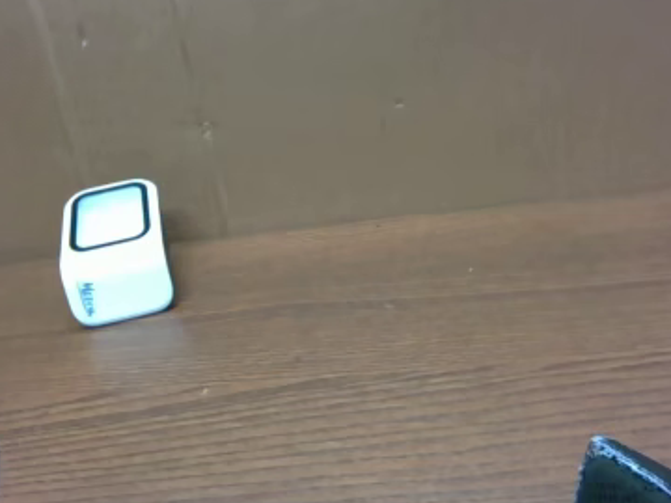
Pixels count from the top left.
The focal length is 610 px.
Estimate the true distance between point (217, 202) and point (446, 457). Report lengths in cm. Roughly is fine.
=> 40
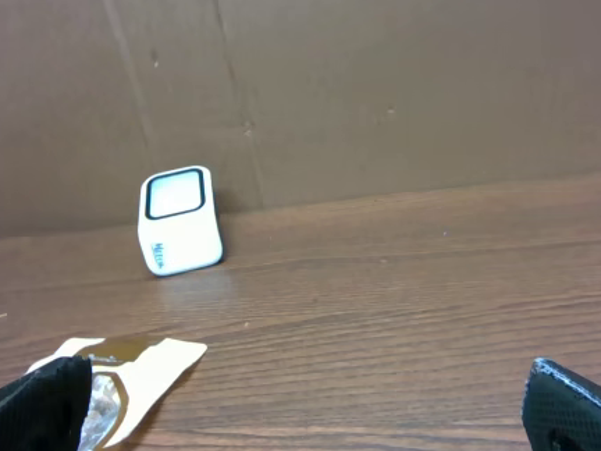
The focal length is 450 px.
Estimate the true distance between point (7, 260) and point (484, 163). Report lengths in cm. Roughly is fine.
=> 69
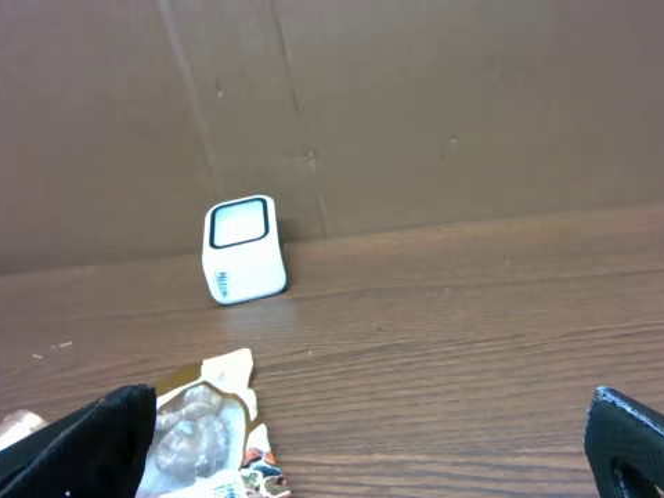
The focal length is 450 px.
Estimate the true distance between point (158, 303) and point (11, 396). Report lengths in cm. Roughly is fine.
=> 17
